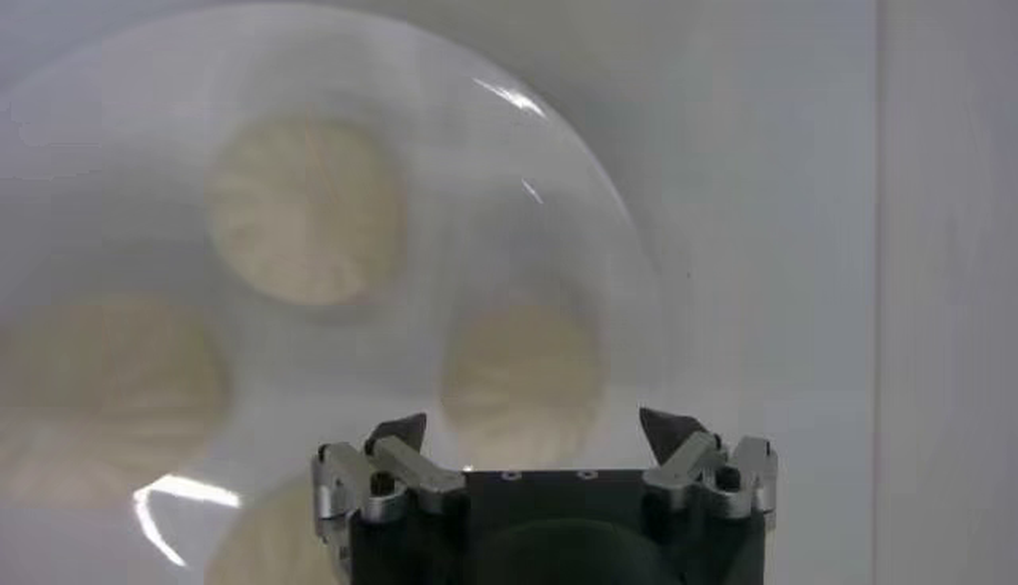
**Measure the width of the steamed baozi from the image. Give it in centimetres. Tell me briefly.**
The real-world width of the steamed baozi is close to 8.4 centimeters.

**At what distance from the camera does the steamed baozi appear, in centimetres? Tell me briefly.**
The steamed baozi appears at a camera distance of 23.4 centimeters.

